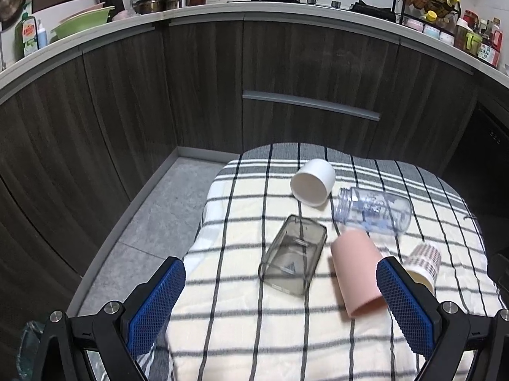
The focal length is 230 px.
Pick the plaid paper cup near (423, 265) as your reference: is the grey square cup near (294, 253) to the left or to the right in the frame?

left

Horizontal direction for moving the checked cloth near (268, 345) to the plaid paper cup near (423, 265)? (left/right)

right

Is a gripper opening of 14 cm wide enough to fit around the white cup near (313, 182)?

Yes.

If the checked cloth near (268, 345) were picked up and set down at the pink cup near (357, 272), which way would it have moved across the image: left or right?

right

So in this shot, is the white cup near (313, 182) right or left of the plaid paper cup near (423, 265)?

left

